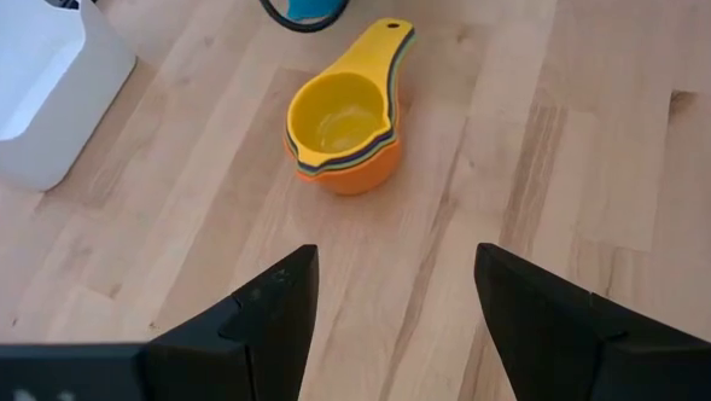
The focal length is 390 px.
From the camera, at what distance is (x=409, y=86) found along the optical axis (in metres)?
0.340

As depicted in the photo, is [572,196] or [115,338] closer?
[572,196]

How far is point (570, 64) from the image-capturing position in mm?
312

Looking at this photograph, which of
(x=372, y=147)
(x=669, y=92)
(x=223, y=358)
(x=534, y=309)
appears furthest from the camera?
(x=669, y=92)

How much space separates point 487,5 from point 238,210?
0.290 metres

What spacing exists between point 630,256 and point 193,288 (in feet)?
1.038

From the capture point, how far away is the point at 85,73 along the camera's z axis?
38.0 centimetres

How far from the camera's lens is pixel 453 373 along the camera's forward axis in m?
0.247

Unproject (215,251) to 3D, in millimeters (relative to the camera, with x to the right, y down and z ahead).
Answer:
(-114, 42, 321)

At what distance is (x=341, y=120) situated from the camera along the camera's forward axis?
1.000ft

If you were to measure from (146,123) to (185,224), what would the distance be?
0.130 m

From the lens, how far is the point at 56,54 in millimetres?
462

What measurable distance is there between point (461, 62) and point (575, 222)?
0.165 metres

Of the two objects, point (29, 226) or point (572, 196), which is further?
point (29, 226)

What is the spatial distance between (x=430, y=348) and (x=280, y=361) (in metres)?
0.204

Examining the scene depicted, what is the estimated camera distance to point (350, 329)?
0.894 ft

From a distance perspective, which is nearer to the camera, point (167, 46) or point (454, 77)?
point (454, 77)

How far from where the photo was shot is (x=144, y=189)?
1.194ft

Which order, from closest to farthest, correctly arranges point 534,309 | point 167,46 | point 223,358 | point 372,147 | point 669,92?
1. point 223,358
2. point 534,309
3. point 372,147
4. point 669,92
5. point 167,46

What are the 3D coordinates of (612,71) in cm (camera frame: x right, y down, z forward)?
(20.4, -10.2, 30.2)

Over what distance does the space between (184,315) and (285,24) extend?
0.291 meters

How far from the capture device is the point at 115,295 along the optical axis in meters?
0.325

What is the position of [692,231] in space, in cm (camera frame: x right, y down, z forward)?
(21.9, 2.0, 24.7)
